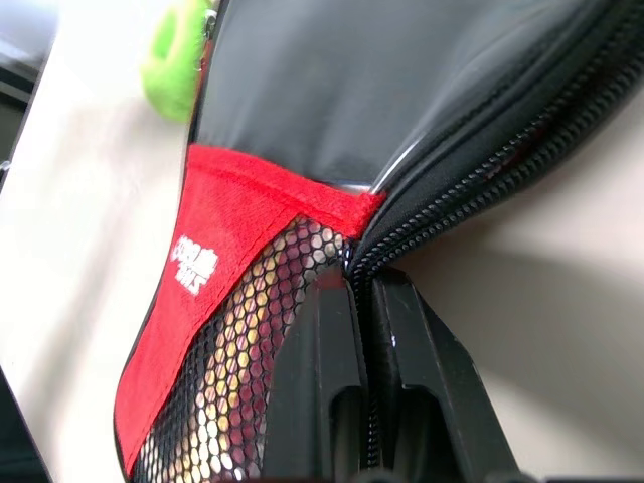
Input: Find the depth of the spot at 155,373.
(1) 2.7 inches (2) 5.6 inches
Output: 2
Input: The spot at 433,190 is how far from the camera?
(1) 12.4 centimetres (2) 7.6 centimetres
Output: 2
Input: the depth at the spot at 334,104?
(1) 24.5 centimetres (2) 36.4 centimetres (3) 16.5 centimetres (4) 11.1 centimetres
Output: 4
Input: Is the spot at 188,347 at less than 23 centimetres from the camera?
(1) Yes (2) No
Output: 1
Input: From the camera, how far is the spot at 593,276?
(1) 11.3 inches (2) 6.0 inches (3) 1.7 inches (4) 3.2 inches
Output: 4
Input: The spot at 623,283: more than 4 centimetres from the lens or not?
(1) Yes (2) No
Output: 1
